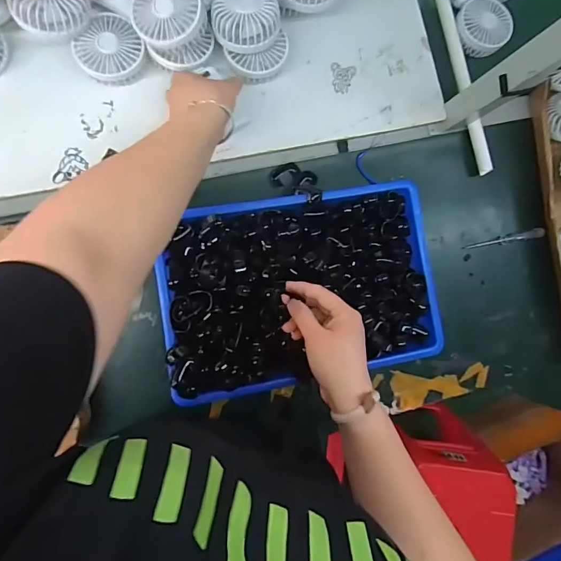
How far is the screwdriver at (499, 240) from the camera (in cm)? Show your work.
Edge pixels: (463, 247), (545, 231)
True size parallel to the image plane ≈ 13.5 cm
Size in pixels = √((545 - 463)² + (247 - 231)²) = 84 px
Focal length ≈ 400 px
Distance from the camera = focal length · true size / size in pixels = 400 · 13.5 / 84 = 64.3 cm
